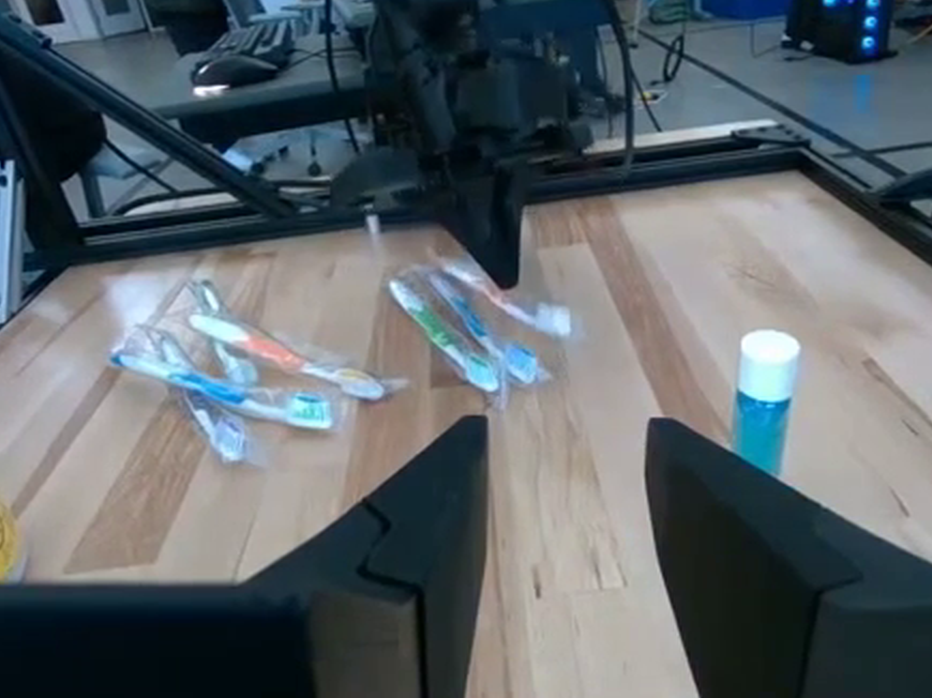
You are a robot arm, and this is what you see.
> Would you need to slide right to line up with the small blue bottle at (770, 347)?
Yes
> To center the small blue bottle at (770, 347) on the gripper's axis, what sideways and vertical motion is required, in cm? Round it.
You'd move 9 cm right and 5 cm down.
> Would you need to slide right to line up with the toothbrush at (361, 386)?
No
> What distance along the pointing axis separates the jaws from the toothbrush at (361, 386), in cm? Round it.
Roughly 30 cm ahead of the tips.
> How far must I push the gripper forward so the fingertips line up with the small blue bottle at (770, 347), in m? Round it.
I'd say 0.16 m.
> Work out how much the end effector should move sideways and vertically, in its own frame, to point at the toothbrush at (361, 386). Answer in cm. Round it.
Move the gripper 10 cm left and 13 cm down.
